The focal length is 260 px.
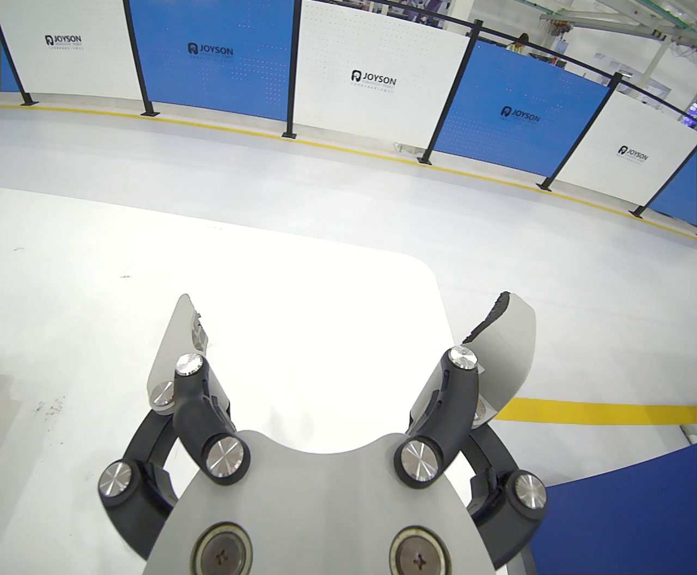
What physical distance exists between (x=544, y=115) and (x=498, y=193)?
0.828m

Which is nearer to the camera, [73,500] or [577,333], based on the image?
[73,500]

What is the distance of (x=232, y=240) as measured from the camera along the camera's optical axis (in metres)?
0.419

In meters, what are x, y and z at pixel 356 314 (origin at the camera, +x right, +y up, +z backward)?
(0.039, -0.041, -0.349)

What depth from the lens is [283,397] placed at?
0.269 meters

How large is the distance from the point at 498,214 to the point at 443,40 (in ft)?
4.808

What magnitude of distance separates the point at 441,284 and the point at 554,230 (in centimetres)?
155.4

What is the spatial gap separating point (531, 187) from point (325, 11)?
257.5cm

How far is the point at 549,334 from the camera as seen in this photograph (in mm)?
1297

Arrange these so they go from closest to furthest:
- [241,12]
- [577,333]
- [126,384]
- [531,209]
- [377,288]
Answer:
[126,384]
[377,288]
[577,333]
[241,12]
[531,209]

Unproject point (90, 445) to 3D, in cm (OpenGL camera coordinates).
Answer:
(-20.2, -13.9, -22.2)

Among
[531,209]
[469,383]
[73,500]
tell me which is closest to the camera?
[469,383]

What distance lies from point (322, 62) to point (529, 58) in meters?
1.736

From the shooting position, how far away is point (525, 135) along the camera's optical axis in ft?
7.529

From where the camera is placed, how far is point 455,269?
59.58 inches

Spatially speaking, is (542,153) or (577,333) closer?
(577,333)

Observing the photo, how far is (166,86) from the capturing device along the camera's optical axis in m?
2.283

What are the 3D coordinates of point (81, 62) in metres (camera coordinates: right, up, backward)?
(-2.138, 1.996, -2.123)

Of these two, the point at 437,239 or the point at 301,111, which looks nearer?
the point at 437,239

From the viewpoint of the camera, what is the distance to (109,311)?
1.019 ft

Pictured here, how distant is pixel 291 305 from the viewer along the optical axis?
348 millimetres

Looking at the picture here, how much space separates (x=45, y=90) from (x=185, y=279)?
3.594 metres

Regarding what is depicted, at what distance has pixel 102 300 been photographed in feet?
1.045
